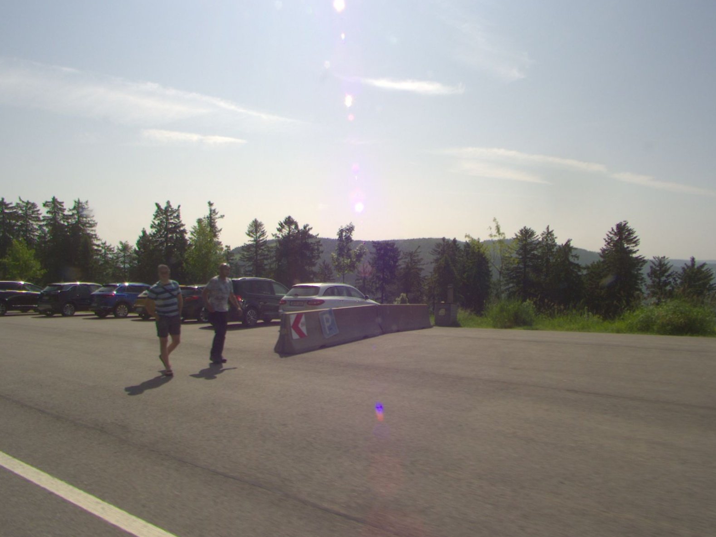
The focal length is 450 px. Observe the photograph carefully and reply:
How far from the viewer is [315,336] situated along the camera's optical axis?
9.93 m

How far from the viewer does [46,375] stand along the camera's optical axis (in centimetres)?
719

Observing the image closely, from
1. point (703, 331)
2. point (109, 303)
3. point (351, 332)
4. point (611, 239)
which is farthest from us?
point (611, 239)

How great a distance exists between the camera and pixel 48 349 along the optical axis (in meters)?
9.89

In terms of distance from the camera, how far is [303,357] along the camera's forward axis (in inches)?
346

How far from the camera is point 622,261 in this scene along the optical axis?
7471 cm

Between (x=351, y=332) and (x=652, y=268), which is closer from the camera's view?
(x=351, y=332)

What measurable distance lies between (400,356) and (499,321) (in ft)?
29.8

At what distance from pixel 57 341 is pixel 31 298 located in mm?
14771

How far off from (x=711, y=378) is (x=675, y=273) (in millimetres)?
81932

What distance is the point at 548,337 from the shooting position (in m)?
12.3

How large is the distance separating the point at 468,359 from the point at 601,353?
2.93m

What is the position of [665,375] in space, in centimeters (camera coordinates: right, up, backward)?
(489, -164, -701)

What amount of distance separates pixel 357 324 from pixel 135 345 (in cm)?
533

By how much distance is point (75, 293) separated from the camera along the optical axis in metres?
21.7

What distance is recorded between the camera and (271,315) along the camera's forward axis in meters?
16.1

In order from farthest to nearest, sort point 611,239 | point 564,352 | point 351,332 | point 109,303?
point 611,239 → point 109,303 → point 351,332 → point 564,352

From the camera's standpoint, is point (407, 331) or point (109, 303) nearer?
point (407, 331)

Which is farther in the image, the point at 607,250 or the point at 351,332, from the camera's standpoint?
the point at 607,250

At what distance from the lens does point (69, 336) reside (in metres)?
12.3

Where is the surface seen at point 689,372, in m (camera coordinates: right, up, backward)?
(5.35, -1.62, -7.11)

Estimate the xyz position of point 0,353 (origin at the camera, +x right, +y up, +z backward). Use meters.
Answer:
(-7.49, -1.71, -9.44)

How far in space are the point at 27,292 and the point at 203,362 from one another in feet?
65.6
